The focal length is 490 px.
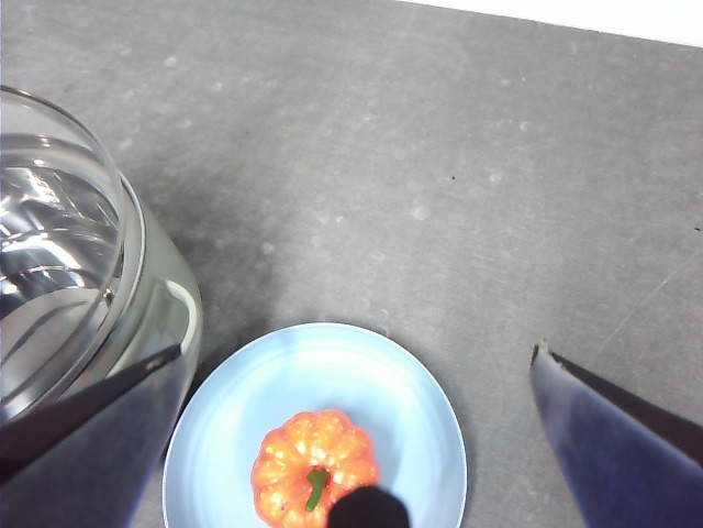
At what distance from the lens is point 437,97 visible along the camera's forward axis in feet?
1.818

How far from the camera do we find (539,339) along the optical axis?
1.307 ft

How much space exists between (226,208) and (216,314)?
0.113m

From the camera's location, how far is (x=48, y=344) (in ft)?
1.299

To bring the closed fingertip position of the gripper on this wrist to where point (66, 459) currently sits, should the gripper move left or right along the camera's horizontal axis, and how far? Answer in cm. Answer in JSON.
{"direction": "left", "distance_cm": 4.8}

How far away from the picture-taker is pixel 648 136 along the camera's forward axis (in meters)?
0.512

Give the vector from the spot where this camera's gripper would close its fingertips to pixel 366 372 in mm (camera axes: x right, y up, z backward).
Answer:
(5, -59, -248)

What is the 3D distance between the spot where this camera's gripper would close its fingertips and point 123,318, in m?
0.188

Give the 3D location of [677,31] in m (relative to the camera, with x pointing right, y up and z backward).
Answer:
(0.379, 0.277, -0.591)

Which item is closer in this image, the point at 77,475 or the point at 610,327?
the point at 77,475

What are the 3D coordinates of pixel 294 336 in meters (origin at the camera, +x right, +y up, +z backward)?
(-0.051, -0.057, -0.383)

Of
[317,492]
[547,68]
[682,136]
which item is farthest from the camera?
[547,68]

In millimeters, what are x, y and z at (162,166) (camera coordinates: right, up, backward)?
(-203, 98, -508)

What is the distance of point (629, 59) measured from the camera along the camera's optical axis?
0.580 m

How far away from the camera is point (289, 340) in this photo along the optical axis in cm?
38.3

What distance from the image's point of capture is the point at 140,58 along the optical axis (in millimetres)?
603

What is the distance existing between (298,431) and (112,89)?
1.551ft

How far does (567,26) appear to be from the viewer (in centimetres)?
61.9

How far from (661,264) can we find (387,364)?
0.258 m

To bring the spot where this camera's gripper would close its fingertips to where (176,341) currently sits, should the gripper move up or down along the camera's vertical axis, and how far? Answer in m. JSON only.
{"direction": "down", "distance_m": 0.023}

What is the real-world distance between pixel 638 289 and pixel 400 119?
0.940 feet

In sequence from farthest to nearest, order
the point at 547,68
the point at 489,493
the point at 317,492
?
the point at 547,68 > the point at 489,493 > the point at 317,492

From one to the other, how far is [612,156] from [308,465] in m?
0.417

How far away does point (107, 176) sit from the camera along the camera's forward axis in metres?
0.326

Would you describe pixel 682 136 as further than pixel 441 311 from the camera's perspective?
Yes

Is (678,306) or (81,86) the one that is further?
(81,86)

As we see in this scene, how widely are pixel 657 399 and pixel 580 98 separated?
33.3 cm
